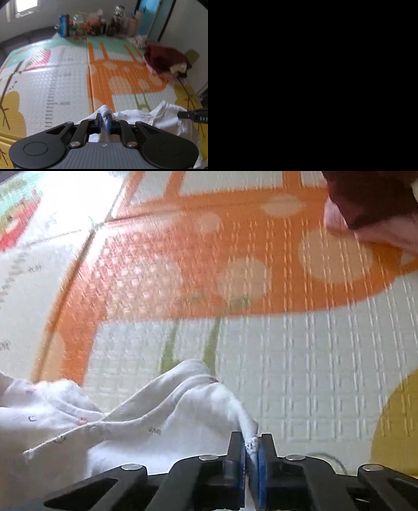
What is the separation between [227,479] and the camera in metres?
0.094

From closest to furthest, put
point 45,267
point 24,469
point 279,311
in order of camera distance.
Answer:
1. point 24,469
2. point 279,311
3. point 45,267

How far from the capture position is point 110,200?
456 mm

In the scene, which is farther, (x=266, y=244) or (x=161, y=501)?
(x=266, y=244)

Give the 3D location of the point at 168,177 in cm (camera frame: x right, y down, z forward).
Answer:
(-6.0, -22.4, 45.0)

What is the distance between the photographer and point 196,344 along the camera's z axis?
0.936 ft

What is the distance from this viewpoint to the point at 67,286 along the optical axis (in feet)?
1.211

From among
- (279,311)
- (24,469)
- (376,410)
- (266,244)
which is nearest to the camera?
(24,469)

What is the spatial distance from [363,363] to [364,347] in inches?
0.54

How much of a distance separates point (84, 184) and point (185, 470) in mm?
551

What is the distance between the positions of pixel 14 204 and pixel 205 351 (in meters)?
0.566

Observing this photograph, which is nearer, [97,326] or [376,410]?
[376,410]

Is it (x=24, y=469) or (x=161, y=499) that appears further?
(x=24, y=469)

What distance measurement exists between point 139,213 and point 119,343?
0.196m

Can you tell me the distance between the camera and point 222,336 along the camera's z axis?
28.3 centimetres

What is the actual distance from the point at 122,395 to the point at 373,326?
206 mm

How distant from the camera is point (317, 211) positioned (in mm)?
337

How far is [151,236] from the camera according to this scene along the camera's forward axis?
374mm

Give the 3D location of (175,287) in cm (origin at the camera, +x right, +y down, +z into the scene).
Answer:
(-3.1, -4.9, 32.2)

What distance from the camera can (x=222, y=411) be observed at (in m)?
0.156

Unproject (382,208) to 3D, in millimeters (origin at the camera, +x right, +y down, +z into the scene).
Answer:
(149, -120, 271)

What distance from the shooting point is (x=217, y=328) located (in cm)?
28.8
